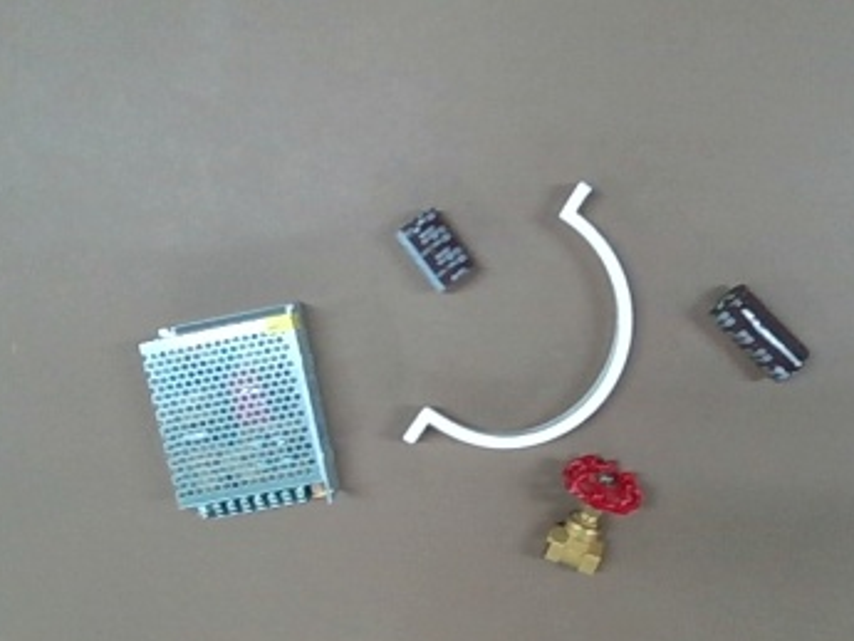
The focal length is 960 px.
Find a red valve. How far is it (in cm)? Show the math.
Pixel: (610, 488)
Edges: (566, 465), (639, 502)
Span in the image = √((639 − 566)² + (502 − 465)²) = 82 px
Real span ≈ 5.2 cm
Depth = focal length × real span ÷ span in the image = 960 × 5.2 ÷ 82 = 60.9 cm
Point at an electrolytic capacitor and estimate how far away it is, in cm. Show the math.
Pixel: (741, 315)
Edges: (723, 297), (796, 371)
Span in the image = √((796 − 723)² + (371 − 297)²) = 104 px
Real span ≈ 6.5 cm
Depth = focal length × real span ÷ span in the image = 960 × 6.5 ÷ 104 = 60.0 cm
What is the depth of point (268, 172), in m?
0.626
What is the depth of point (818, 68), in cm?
60.3
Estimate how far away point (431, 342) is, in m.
0.636
